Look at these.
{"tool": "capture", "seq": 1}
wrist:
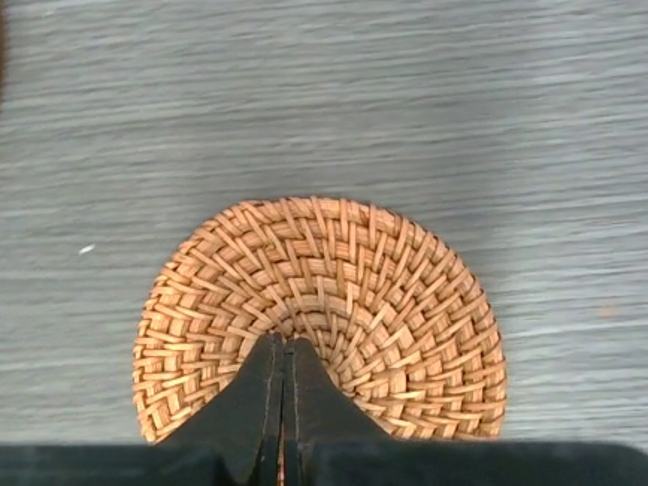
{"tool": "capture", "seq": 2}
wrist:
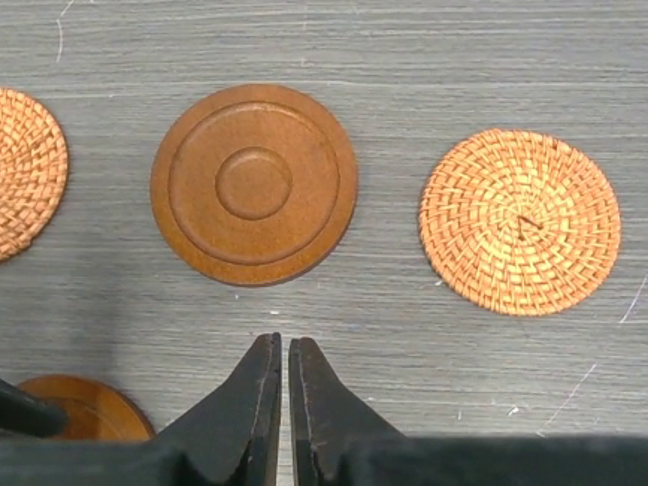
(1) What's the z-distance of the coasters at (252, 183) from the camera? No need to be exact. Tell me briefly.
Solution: About 311 mm.
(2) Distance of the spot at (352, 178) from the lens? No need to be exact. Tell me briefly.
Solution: About 306 mm from the camera.
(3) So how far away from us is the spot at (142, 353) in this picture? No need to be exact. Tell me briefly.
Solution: That's 296 mm.
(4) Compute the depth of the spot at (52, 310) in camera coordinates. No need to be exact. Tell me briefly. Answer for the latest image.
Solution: It's about 304 mm away.
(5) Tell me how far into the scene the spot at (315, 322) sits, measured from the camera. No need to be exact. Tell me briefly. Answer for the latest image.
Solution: Somewhere near 297 mm.
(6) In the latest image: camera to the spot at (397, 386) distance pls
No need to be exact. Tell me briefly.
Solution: Its depth is about 287 mm.
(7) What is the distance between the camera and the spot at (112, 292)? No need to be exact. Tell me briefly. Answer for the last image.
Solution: Looks like 305 mm.
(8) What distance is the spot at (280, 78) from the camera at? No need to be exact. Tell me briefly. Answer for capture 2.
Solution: Roughly 334 mm from the viewpoint.
